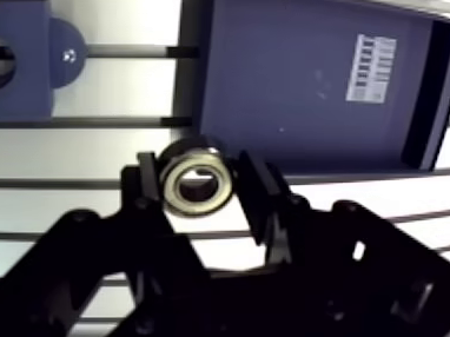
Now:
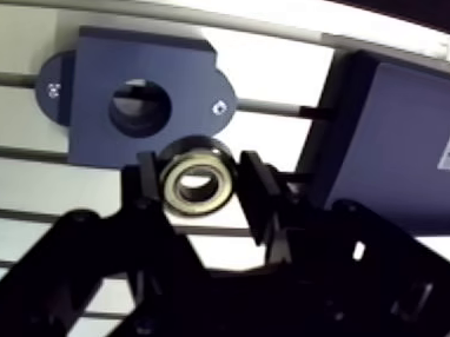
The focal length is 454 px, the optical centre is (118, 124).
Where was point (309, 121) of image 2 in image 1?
[173, 62]
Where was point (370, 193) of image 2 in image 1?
[267, 133]
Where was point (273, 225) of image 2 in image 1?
on the gripper
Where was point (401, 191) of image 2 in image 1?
[306, 129]
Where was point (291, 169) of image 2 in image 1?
[167, 113]
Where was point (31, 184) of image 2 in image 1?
out of view
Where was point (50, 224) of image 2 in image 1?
out of view
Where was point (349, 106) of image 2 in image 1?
[204, 37]
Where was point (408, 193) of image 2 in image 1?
[316, 131]
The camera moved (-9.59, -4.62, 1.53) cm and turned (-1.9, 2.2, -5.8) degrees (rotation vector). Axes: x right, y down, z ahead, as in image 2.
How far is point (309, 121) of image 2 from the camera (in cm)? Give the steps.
Same point in image 1: (173, 62)
Lens distortion: too large to triangulate
Estimated depth: about 28.0 cm
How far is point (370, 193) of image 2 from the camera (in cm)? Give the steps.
Same point in image 1: (267, 133)
Lens distortion: too large to triangulate
Estimated depth: about 30.0 cm
